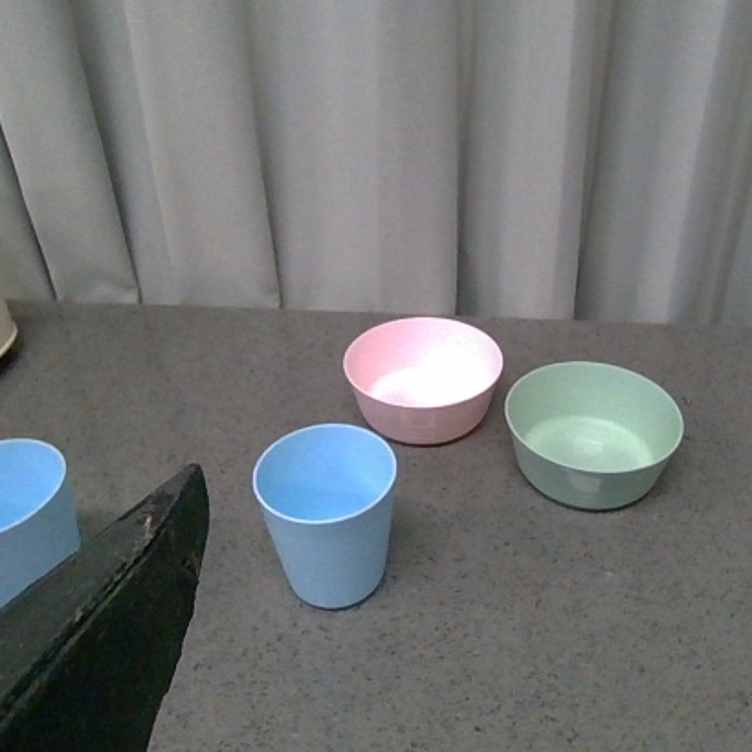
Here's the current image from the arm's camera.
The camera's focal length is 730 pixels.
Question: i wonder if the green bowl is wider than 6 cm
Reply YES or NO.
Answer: YES

